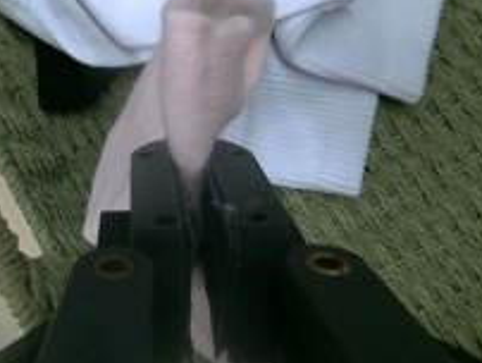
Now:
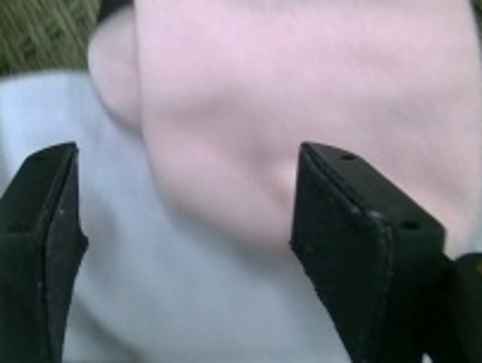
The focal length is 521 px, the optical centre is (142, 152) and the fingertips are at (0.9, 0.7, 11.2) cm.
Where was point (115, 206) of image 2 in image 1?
out of view
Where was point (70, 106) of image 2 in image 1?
out of view
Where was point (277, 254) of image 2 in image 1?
out of view
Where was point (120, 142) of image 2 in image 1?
out of view
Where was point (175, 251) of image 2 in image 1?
out of view
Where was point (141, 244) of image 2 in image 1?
out of view
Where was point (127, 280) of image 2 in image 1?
[122, 1]
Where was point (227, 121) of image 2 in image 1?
out of view
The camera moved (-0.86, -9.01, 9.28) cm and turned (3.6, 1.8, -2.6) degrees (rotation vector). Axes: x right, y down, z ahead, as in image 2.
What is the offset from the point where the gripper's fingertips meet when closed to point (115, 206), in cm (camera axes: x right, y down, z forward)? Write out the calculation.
Same point in image 1: out of view, so can't triangulate
Depth by eye ≈ 14.5 cm
Right of the camera = (x - centre x) · depth / focal length = (115 - 142) · 14.5 / 521 = -0.8 cm
Down from the camera = (y - centre y) · depth / focal length = (206 - 152) · 14.5 / 521 = 1.5 cm
From the fingertips = (right, down, depth) - fingertips = (-0.8, 1.5, 14.5) - (0.9, 0.7, 11.2) = (-1.7, 0.8, 3.3) cm
Would the fingertips close on that exact spot? no
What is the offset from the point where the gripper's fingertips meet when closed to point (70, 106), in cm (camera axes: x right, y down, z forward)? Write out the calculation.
Same point in image 1: out of view, so can't triangulate
Depth by eye ≈ 14.5 cm
Right of the camera = (x - centre x) · depth / focal length = (70 - 142) · 14.5 / 521 = -2.0 cm
Down from the camera = (y - centre y) · depth / focal length = (106 - 152) · 14.5 / 521 = -1.3 cm
From the fingertips = (right, down, depth) - fingertips = (-2.0, -1.3, 14.5) - (0.9, 0.7, 11.2) = (-2.9, -2.0, 3.3) cm
Would the fingertips close on that exact spot? no
